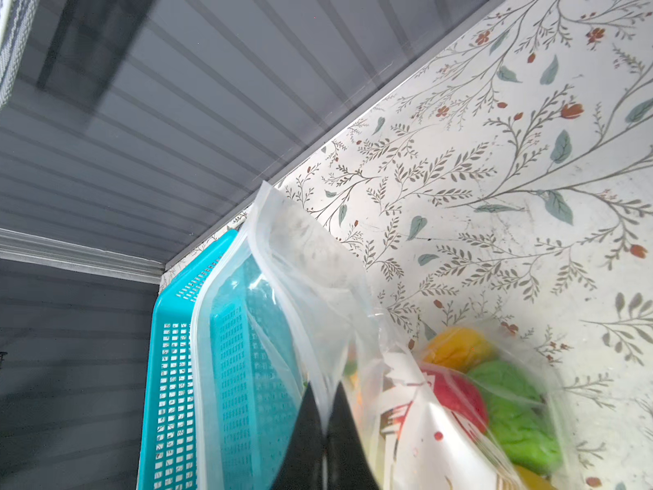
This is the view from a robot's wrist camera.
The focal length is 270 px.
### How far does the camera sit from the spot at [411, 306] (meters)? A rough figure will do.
0.31

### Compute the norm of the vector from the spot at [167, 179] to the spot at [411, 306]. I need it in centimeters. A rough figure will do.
51

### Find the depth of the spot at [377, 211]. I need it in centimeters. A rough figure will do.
37

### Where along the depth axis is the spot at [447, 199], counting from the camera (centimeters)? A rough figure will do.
31

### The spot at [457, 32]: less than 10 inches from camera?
nope

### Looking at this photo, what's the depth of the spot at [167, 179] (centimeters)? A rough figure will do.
55

